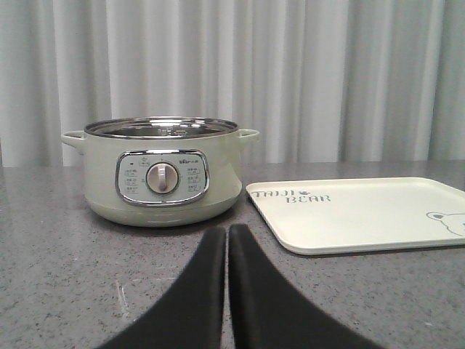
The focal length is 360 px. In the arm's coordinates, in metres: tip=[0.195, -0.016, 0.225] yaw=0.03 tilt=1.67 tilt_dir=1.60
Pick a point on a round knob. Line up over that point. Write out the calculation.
Round knob: pixel (163, 178)
Spot straight below the gripper: below the image
Gap right in the image ≈ -0.069 m
Gap up in the image ≈ 0.313 m
Image right, in the arm's axes = (cos(yaw), sin(yaw)) = (cos(0.03), sin(0.03)) = (1.000, 0.030)
Image up, in the arm's axes = (-sin(yaw), cos(yaw)) = (-0.030, 1.000)
Move = gap right × image right + gap up × image up = -0.069 × (1.000, 0.030) + 0.313 × (-0.030, 1.000) = (-0.078, 0.311) m
Goal = tip + move = (0.195, -0.016) + (-0.078, 0.311) = (0.117, 0.295) m
Length of the move = √((-0.078)² + 0.311²) = 0.321 m
Lined up before moving (within 0.02 m)? 0.321 ≥ 0.02, so no
